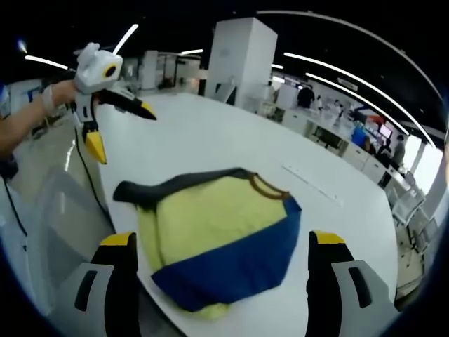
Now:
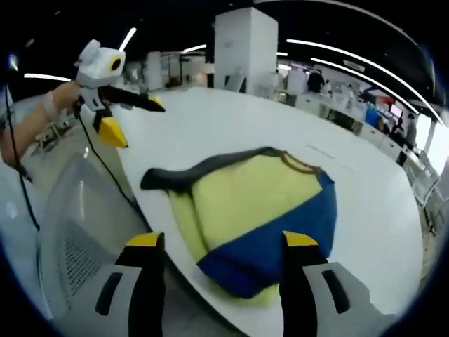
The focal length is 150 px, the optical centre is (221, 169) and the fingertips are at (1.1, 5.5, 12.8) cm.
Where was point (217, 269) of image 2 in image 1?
[167, 283]
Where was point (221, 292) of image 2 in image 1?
[173, 302]
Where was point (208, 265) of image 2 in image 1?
[160, 278]
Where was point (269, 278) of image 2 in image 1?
[217, 297]
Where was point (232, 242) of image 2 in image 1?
[186, 261]
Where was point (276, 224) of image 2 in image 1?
[233, 248]
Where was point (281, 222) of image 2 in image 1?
[238, 246]
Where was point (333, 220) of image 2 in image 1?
[292, 249]
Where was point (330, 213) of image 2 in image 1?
[289, 242]
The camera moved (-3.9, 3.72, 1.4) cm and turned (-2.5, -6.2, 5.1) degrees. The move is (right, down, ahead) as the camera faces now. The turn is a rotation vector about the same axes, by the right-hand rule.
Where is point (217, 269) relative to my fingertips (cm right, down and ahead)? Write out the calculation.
Match in image 1: (167, 283)
Lens distortion: too large to triangulate
Depth by eye: about 15.2 cm
Right of the camera: about -0.6 cm
Down from the camera: about 12.1 cm
From the fingertips = (right, down, depth) - fingertips = (-0.6, 12.1, 15.2) - (1.1, 5.5, 12.8) = (-1.7, 6.6, 2.4) cm
Between the fingers? no
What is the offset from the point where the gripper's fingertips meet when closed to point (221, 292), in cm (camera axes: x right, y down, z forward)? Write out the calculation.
Match in image 1: (173, 302)
Lens distortion: too large to triangulate
Depth by eye: about 15.5 cm
Right of the camera: about 0.0 cm
Down from the camera: about 17.0 cm
From the fingertips = (right, down, depth) - fingertips = (0.0, 17.0, 15.5) - (1.1, 5.5, 12.8) = (-1.1, 11.5, 2.7) cm
Between the fingers? no
